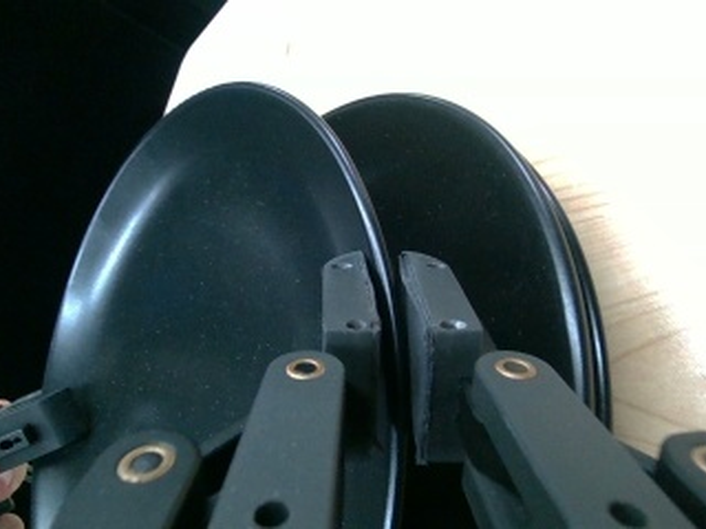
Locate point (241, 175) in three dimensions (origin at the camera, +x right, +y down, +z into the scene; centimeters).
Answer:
(-4.2, -3.3, 17.8)

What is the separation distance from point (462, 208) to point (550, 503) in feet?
0.303

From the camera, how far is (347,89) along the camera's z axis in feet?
0.862

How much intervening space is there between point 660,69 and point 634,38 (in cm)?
1.6

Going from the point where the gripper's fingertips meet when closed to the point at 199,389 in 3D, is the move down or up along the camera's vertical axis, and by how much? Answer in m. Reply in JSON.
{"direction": "down", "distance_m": 0.039}

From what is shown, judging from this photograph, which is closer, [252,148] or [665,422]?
[665,422]

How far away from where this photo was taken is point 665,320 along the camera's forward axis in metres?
0.114

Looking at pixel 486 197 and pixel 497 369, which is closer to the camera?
pixel 497 369

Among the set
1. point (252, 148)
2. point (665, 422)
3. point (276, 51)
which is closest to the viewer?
point (665, 422)

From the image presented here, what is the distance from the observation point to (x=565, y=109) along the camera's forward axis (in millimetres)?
154

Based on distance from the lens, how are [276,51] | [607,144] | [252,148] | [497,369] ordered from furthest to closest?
[276,51] > [252,148] > [607,144] > [497,369]

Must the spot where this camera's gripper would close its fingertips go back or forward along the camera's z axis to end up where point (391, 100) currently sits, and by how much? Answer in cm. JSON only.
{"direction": "forward", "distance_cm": 4.1}

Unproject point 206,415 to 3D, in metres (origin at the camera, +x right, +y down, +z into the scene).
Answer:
(-0.054, 0.055, 0.174)

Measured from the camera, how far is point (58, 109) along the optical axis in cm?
67.0

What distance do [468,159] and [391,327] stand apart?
5.9 cm

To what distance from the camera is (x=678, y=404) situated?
0.354 feet

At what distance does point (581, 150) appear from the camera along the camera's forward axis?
0.145 metres

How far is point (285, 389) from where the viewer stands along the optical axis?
65 mm

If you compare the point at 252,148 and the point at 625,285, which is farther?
the point at 252,148

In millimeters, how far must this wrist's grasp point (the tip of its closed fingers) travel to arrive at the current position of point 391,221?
50

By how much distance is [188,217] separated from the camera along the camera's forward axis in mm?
199

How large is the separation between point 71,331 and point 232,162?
0.410 ft

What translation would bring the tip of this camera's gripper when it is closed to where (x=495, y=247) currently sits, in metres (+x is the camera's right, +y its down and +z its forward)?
(0.029, -0.013, 0.008)

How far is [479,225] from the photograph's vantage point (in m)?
0.125

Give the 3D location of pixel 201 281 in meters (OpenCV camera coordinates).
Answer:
(-0.060, 0.007, 0.190)

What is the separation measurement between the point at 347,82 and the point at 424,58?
60mm

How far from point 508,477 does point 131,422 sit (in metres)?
0.180
